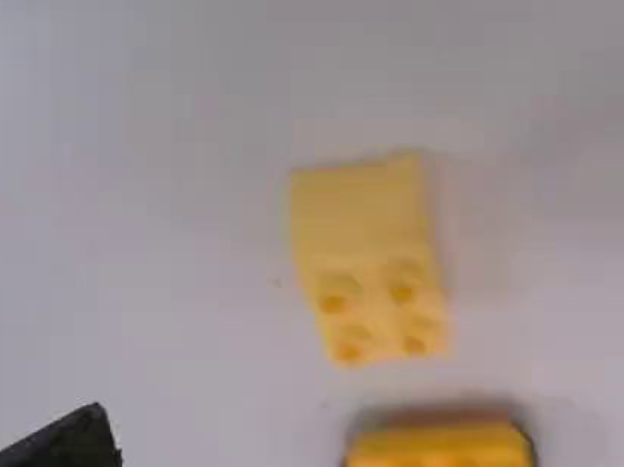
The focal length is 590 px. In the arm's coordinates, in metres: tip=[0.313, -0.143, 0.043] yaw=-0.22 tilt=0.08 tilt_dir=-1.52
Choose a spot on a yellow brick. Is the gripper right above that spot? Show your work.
Yellow brick: at (365, 253)
Going straight down, the gripper lands at: (398, 261)
Gap right in the picture ≈ -0.008 m
Gap up in the picture ≈ 0.002 m
Picture right, in the arm's axes = (cos(yaw), sin(yaw)) = (cos(-0.22), sin(-0.22)) = (0.976, -0.218)
Picture up, in the arm's axes = (-sin(yaw), cos(yaw)) = (0.218, 0.976)
Move = gap right · picture right + gap up · picture up = -0.008 · (0.976, -0.218) + 0.002 · (0.218, 0.976) = (-0.007, 0.004) m
New position = tip + move = (0.313, -0.143) + (-0.007, 0.004) = (0.306, -0.139) m
Distance to move = √((-0.007)² + 0.004²) = 0.008 m
Lined up (within 0.02 m)? 0.008 < 0.02, so yes
